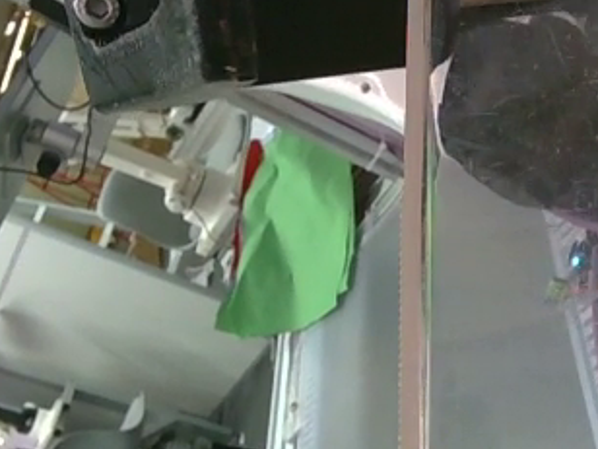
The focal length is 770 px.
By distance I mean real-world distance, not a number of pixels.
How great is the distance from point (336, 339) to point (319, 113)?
0.240 meters

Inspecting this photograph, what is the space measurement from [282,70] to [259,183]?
889 millimetres

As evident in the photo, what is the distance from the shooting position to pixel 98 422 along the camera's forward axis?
262.3 centimetres

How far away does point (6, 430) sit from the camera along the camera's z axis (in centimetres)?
223.7

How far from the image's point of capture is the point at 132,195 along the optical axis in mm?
1692

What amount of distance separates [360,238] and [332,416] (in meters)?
0.209

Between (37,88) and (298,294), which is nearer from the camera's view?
(37,88)

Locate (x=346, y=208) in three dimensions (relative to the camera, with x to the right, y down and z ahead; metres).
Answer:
(0.056, -0.018, 0.880)

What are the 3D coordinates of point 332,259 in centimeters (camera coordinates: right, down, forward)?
(4.0, 4.0, 87.6)

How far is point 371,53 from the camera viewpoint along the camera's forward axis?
0.156 metres

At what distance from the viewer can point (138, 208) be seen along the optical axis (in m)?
1.704

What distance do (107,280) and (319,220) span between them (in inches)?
65.99

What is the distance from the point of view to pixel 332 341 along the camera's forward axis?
2.694ft

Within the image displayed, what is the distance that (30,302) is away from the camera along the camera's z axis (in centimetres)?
250.2

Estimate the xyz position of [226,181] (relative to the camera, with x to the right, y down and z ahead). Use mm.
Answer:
(-114, -69, 1266)

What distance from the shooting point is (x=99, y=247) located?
245.9 centimetres

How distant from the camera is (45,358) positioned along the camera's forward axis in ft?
8.609

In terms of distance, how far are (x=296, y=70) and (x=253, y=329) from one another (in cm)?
78.7

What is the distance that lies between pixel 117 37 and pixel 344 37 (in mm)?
45
